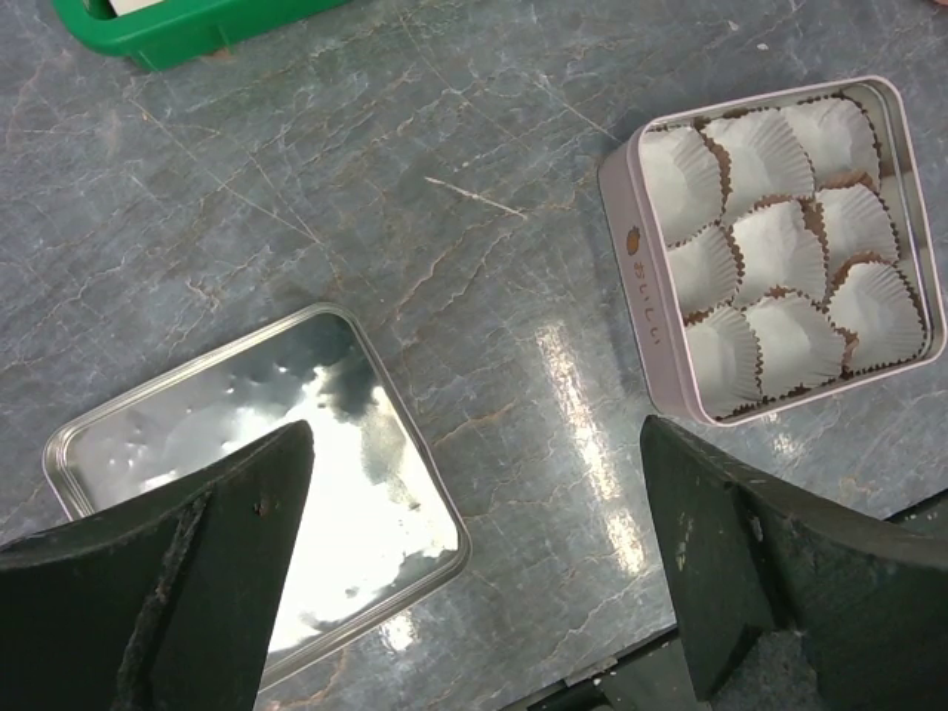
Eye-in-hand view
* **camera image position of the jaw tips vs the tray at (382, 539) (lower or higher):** higher
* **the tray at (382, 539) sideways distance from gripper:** left by 5.9 centimeters
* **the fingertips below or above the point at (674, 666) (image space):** above
